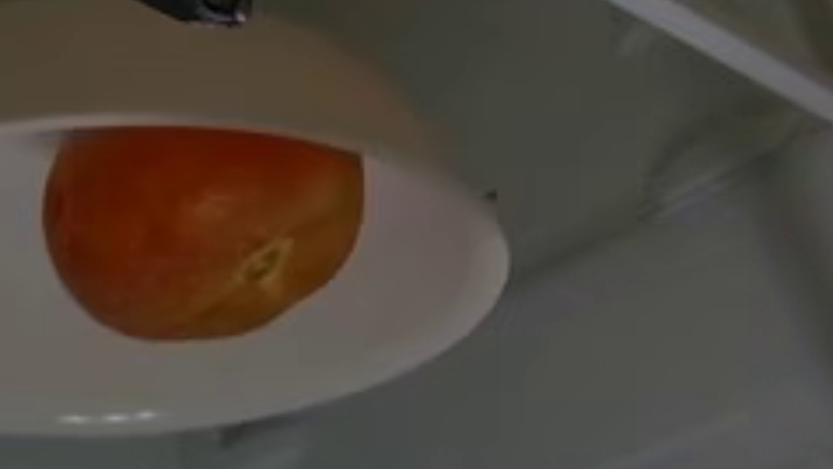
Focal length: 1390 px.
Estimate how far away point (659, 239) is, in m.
0.418
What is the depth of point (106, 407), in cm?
33.9
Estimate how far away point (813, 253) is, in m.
0.384
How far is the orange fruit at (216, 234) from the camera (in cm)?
27.8
